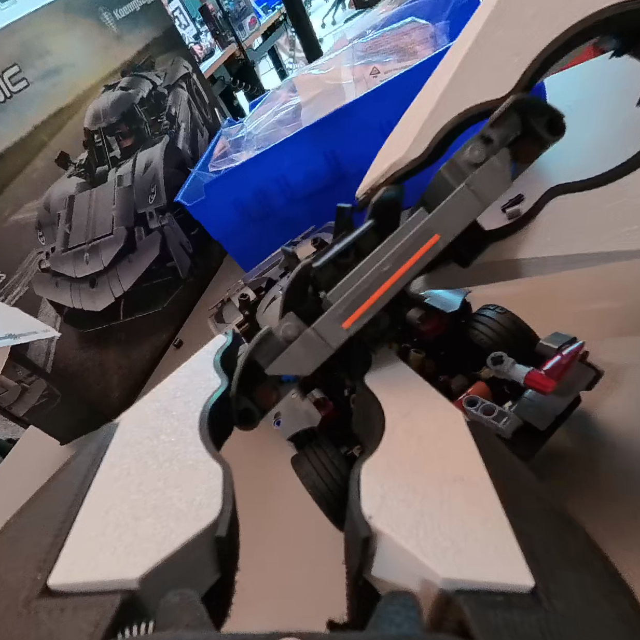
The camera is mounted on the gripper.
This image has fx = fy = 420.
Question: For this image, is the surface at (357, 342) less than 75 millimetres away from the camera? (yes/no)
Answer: No.

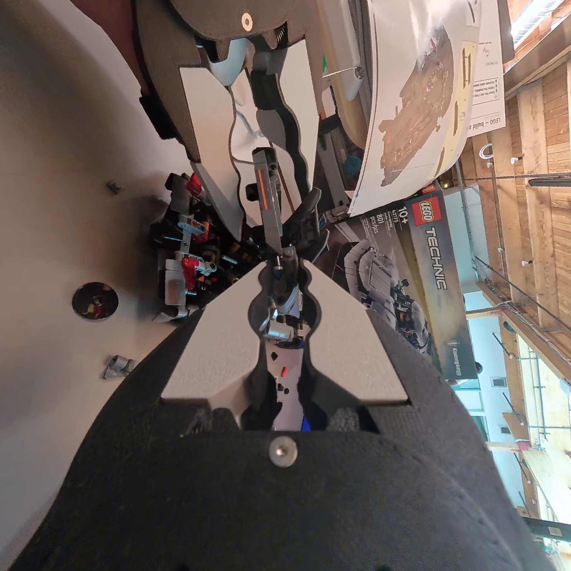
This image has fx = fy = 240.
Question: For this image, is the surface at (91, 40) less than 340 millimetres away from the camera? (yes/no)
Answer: Yes.

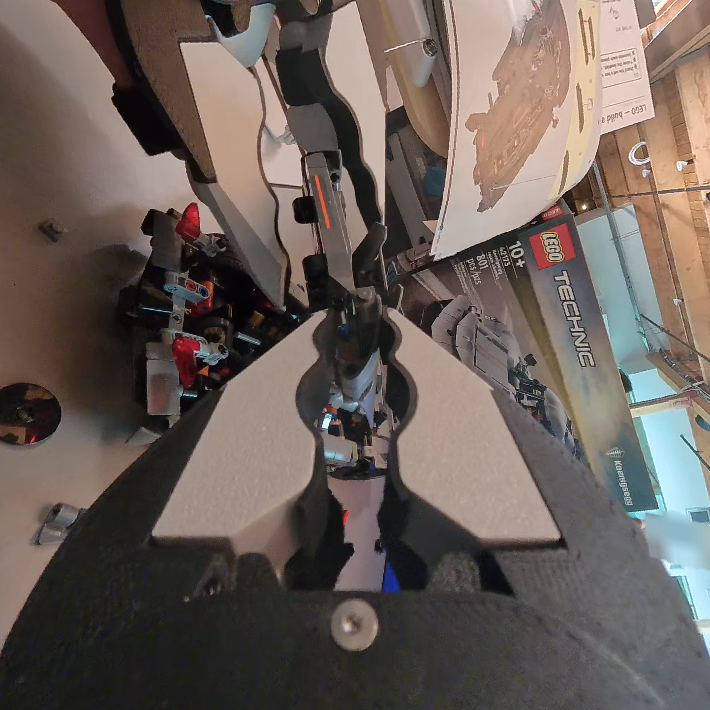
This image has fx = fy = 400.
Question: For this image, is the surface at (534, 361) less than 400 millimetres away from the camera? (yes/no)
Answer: No.

